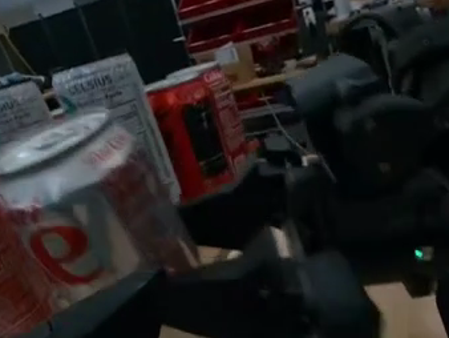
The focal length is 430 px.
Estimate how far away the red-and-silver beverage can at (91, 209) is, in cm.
17.3
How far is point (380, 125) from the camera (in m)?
0.170
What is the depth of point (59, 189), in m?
0.163
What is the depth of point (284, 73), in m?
2.609
